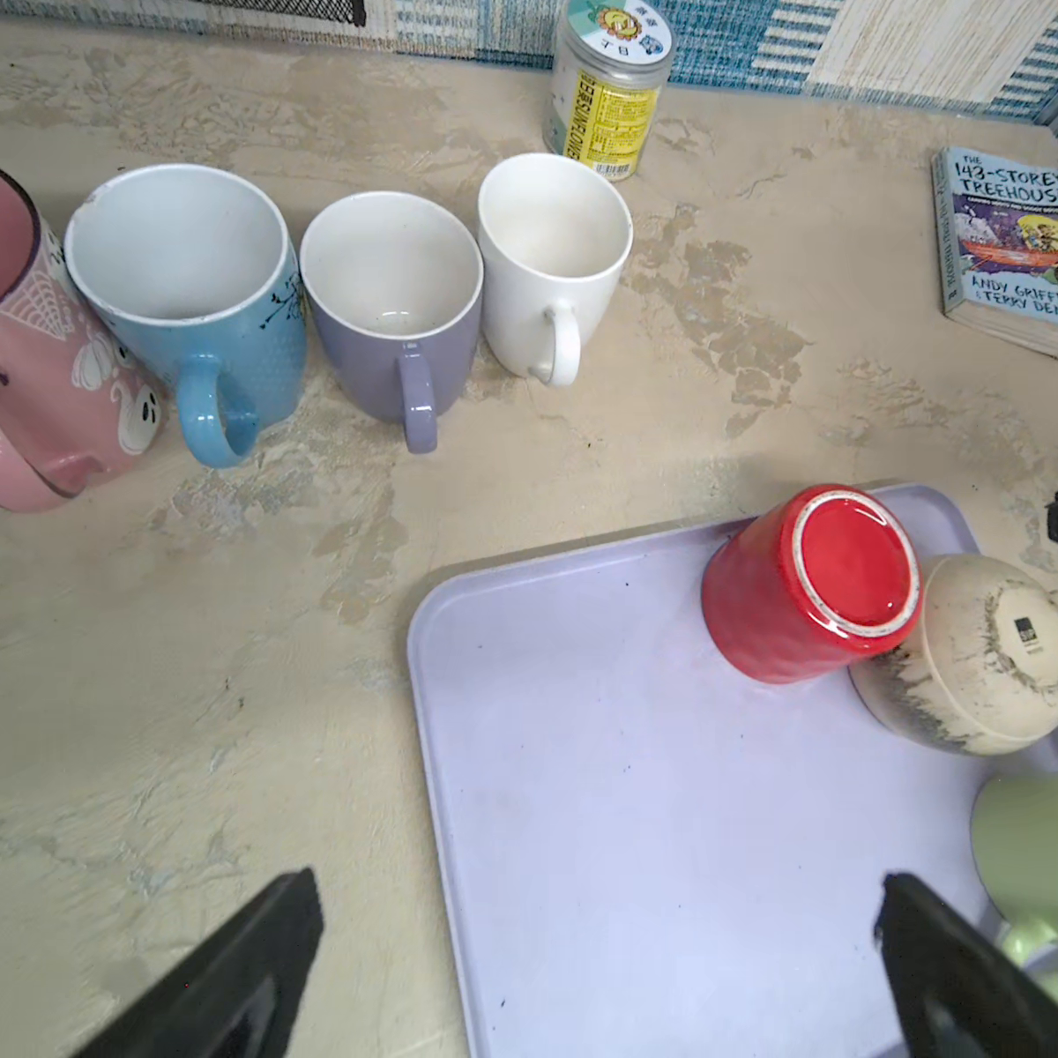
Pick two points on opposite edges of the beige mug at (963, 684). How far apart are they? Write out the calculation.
Real span ≈ 9.8 cm
Opposite edges: (923, 743), (1035, 580)
Apparent span = √((1035 − 923)² + (743 − 580)²) = 198 px
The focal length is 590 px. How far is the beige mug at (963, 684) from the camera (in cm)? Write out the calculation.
Distance from the camera = focal length × real span ÷ apparent span = 590 × 9.8 ÷ 198 = 29.2 cm
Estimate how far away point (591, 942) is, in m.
0.28
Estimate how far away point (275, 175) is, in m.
0.40
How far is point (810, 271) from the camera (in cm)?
49.5
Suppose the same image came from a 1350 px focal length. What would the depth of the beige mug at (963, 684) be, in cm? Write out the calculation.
Distance from the camera = focal length × real span ÷ apparent span = 1350 × 9.8 ÷ 198 = 66.8 cm
